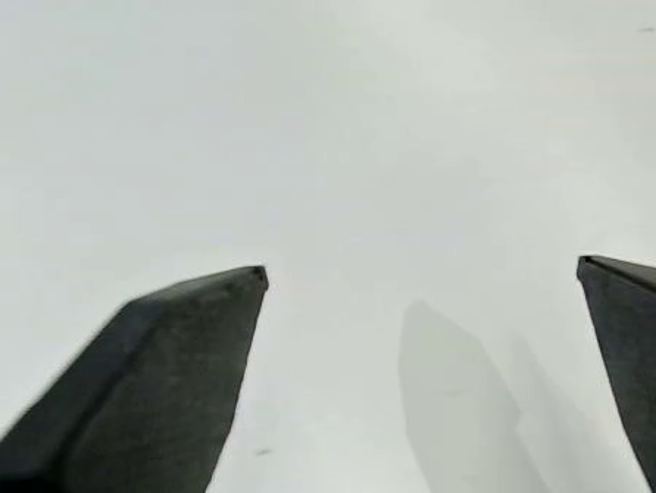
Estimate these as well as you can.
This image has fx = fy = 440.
**Depth reading at the surface at column 316, row 456 (inches)?**
~5.2 inches

**between the surface at column 418, row 314 and the surface at column 489, row 405 which is further from camera**
The surface at column 418, row 314

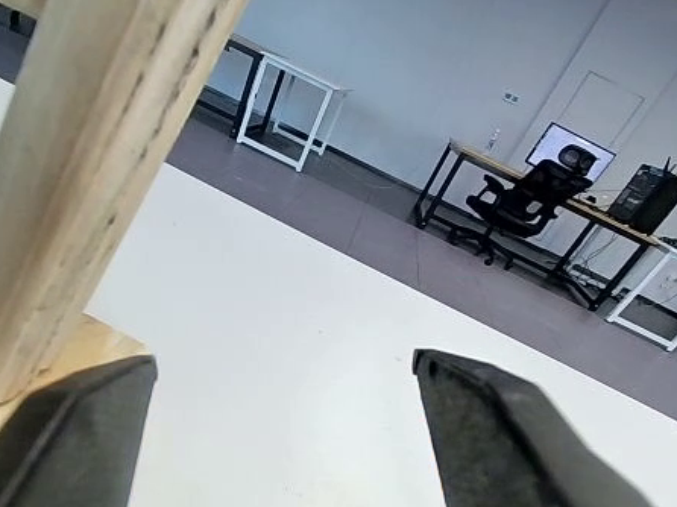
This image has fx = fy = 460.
**Depth reading at the surface at column 255, row 219 (inches)?**
~15.0 inches

**between the surface at column 94, row 78 and the surface at column 64, row 333 which is further from camera**
The surface at column 64, row 333

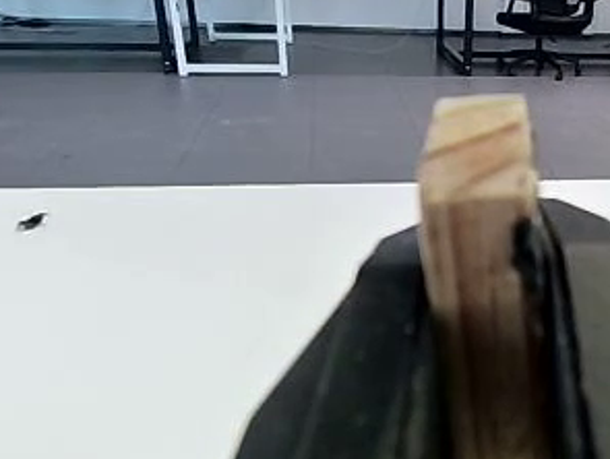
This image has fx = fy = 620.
**Depth reading at the surface at column 511, row 424 (inches)?**
~2.8 inches

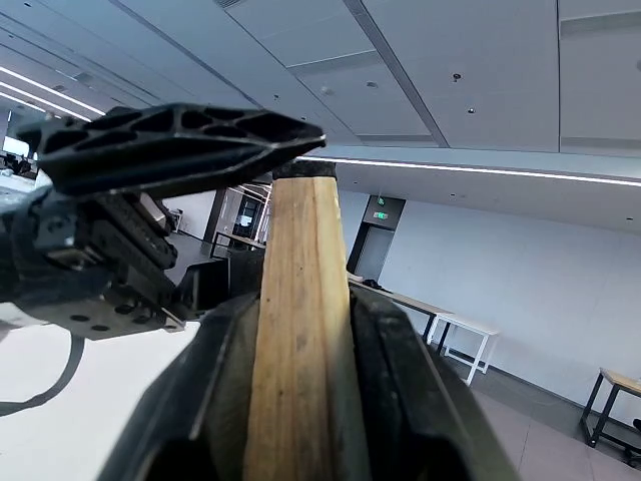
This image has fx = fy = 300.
**Depth reading at the surface at column 51, row 280 (inches)?**
~4.0 inches

